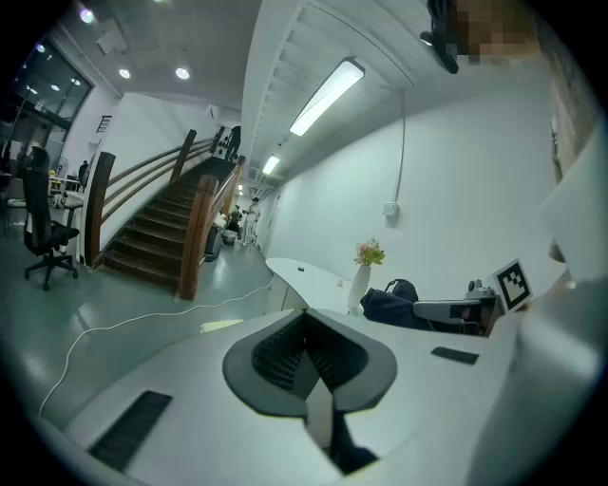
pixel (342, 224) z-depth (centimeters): 142.0
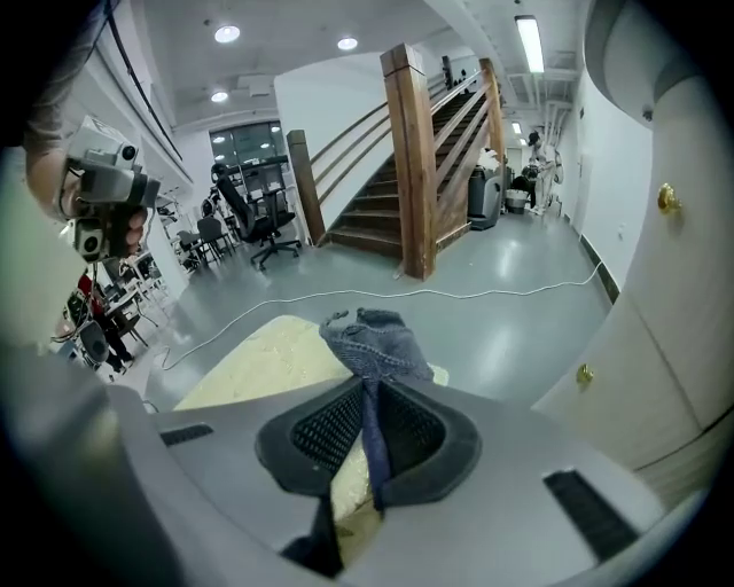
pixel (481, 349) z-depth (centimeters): 57.6
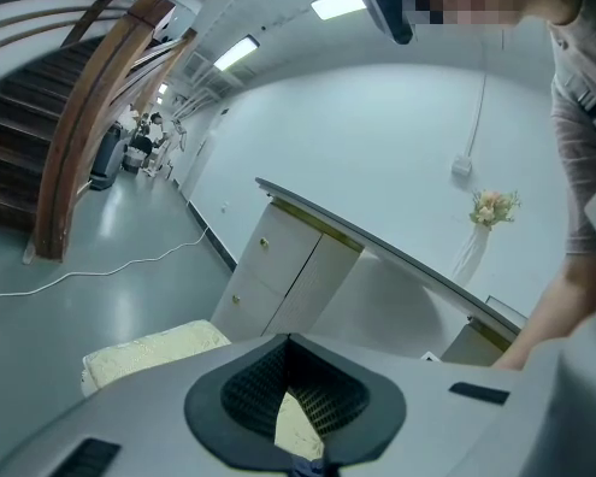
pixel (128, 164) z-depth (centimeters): 219.8
